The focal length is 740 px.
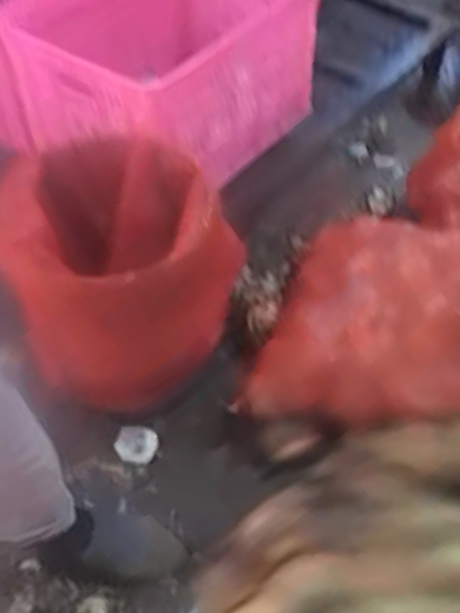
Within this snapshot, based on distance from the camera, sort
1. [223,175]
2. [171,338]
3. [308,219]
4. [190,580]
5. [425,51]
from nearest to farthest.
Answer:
[190,580]
[171,338]
[223,175]
[308,219]
[425,51]

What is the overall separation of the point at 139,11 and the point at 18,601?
1266 millimetres

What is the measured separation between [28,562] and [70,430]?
0.209 meters

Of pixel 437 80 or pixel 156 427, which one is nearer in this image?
pixel 156 427

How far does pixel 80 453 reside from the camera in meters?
1.190

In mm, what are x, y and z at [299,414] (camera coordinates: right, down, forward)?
(107, 167, 1134)

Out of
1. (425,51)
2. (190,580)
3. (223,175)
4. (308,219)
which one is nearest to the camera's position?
(190,580)

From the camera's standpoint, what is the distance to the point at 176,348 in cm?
116.5

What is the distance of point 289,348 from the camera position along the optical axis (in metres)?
1.205

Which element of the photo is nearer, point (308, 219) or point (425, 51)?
point (308, 219)

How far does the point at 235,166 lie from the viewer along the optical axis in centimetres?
143.7

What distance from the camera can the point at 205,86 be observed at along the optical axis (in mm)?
1500

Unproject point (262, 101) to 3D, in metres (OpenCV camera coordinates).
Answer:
(0.065, -0.387, 1.463)

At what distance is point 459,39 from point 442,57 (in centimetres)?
5.5

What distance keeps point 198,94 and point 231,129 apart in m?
0.166

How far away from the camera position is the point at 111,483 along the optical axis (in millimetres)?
1176

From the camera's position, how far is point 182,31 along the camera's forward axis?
5.346ft

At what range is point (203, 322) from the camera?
1.150m

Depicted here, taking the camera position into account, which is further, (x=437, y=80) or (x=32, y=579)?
(x=437, y=80)

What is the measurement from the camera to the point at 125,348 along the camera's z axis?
1164 millimetres

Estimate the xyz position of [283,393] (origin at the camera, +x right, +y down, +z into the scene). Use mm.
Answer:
(85, 137, 1164)

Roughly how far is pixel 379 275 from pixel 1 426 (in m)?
0.649

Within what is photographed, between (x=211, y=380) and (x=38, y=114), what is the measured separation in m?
0.576
